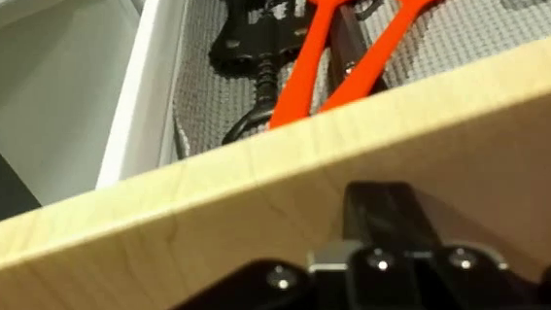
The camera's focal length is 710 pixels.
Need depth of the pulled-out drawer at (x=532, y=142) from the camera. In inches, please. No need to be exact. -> 6 in
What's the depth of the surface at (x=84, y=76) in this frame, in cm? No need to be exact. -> 45 cm
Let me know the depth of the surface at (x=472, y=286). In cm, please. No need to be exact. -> 12 cm
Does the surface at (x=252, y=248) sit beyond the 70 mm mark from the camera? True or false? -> True
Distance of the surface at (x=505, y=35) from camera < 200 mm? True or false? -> False
